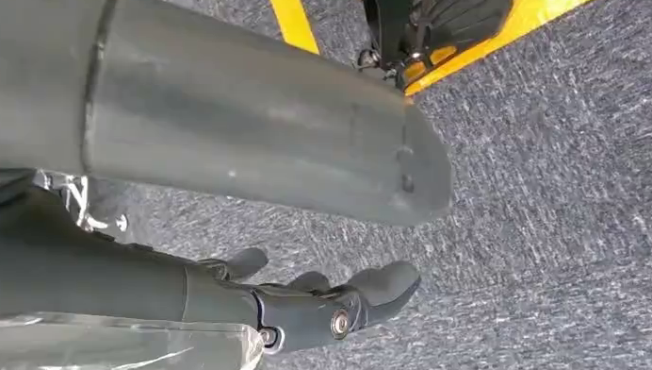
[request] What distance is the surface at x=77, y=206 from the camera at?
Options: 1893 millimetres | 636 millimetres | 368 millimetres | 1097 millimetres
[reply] 1097 millimetres
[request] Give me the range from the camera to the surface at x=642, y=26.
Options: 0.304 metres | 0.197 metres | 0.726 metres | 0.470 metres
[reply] 0.470 metres
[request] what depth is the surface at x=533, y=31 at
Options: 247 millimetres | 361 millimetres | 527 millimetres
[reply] 527 millimetres
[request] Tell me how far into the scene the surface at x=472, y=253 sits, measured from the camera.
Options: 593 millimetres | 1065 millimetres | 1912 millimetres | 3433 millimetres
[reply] 593 millimetres
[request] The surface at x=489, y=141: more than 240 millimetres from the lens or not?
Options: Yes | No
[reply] Yes
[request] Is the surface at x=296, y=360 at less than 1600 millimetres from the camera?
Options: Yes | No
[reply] Yes
